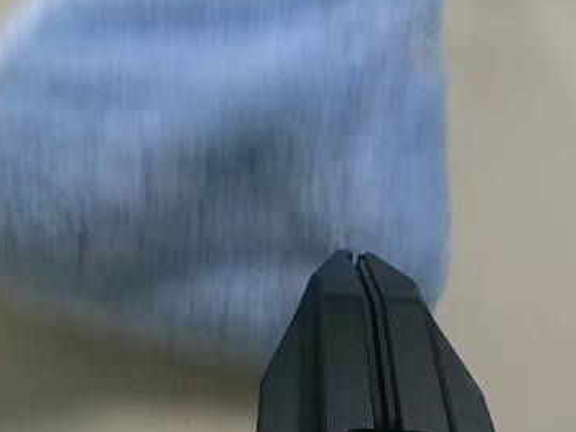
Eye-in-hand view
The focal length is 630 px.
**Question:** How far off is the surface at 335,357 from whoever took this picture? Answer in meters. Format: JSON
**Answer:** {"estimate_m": 0.087}

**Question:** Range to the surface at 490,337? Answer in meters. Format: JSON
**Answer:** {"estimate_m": 0.169}

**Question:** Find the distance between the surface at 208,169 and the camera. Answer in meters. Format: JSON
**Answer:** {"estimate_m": 0.148}

